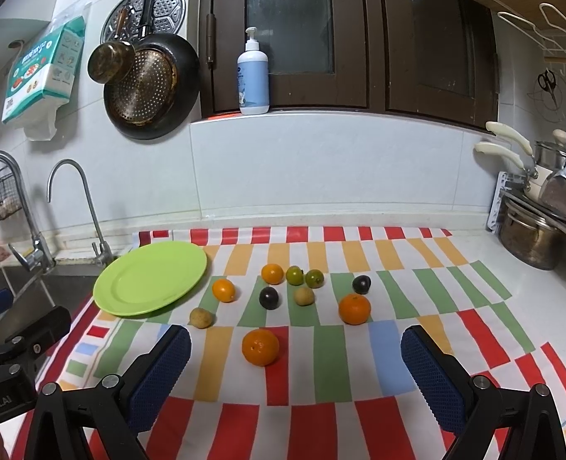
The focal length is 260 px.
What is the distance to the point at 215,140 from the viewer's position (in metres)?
0.475

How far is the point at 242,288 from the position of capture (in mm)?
384

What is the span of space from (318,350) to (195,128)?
17.63 inches

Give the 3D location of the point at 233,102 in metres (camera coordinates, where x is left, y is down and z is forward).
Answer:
(0.110, -0.280, 0.503)

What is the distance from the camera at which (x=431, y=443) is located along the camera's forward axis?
14.1 cm

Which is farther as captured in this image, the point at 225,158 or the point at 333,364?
the point at 225,158

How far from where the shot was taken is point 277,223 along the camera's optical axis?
1.751 feet

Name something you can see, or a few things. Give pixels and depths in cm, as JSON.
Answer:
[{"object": "soap bottle", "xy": [254, 79], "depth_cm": 43.0}]

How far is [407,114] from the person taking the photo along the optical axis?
0.505 meters

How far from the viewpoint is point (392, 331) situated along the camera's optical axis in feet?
0.926

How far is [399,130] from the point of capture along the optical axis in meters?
0.461

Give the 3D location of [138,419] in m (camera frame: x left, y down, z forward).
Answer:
(0.047, 0.058, 0.054)

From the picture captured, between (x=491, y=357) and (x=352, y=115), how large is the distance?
1.540ft

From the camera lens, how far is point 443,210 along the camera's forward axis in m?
0.533

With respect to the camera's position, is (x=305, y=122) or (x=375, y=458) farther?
(x=305, y=122)

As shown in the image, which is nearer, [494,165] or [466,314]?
[466,314]

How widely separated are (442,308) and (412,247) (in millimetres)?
182

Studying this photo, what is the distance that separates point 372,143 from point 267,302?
370 mm
